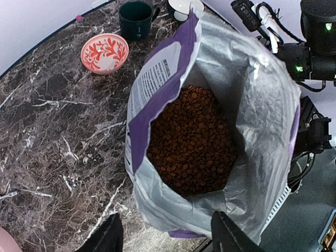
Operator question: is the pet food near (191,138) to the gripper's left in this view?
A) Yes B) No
B)
